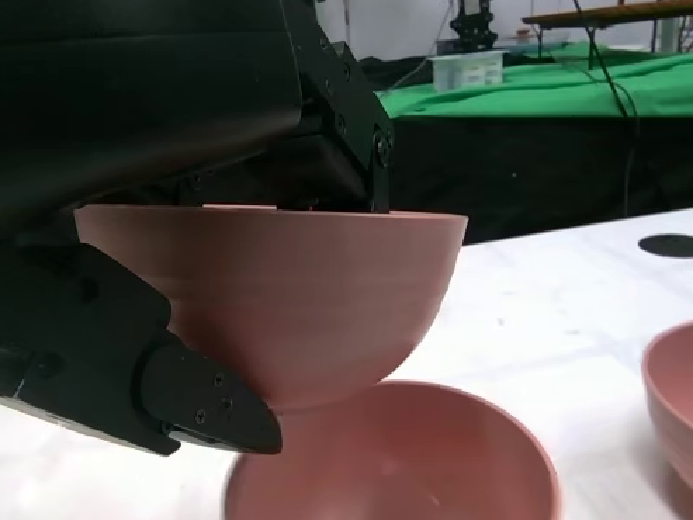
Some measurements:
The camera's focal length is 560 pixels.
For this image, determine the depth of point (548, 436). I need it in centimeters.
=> About 30.0 cm.
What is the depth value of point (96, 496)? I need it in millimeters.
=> It's 286 mm away.
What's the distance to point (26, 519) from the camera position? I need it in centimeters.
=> The camera is 27.4 cm from point (26, 519).
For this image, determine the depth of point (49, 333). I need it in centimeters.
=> That's 7.8 cm.
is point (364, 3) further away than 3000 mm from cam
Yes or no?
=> No
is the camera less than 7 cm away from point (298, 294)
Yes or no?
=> No
